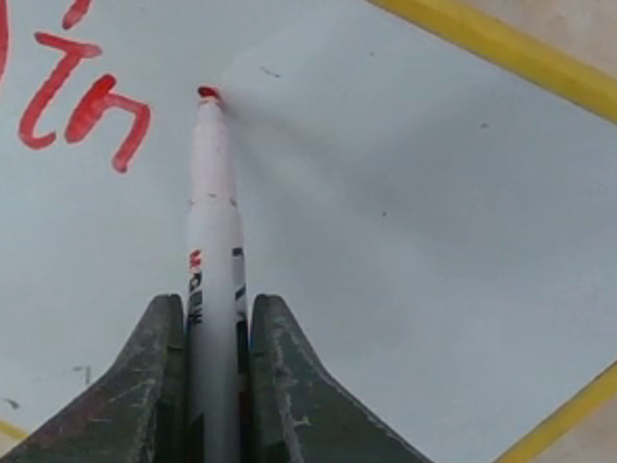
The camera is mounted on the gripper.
Query: Work out how far point (257, 115) is from the camera's viewpoint. Answer in inches. Use a full sentence.
Result: The depth of point (257, 115) is 7.1 in.
Query: Work out how far point (357, 21) is from the camera's viewpoint. Answer in inches. Use a full sentence.
Result: The depth of point (357, 21) is 6.3 in.
Query: Work out how far point (107, 144) is from the camera's viewpoint. Answer in inches. Use a full sentence.
Result: The depth of point (107, 144) is 7.7 in.
Query: Work out how far point (53, 343) is from the camera's viewpoint. Answer in inches. Use a full sentence.
Result: The depth of point (53, 343) is 10.0 in.
Query: Work out how far point (182, 432) is from the camera's viewpoint. Answer in inches. Use a full sentence.
Result: The depth of point (182, 432) is 3.4 in.
